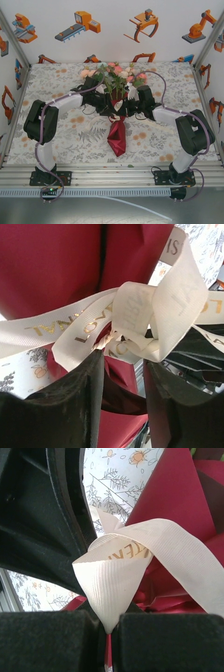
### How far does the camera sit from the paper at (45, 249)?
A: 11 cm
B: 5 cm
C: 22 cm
A

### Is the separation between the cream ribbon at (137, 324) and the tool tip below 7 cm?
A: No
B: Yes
B

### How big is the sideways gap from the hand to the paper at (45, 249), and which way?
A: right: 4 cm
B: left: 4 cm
B

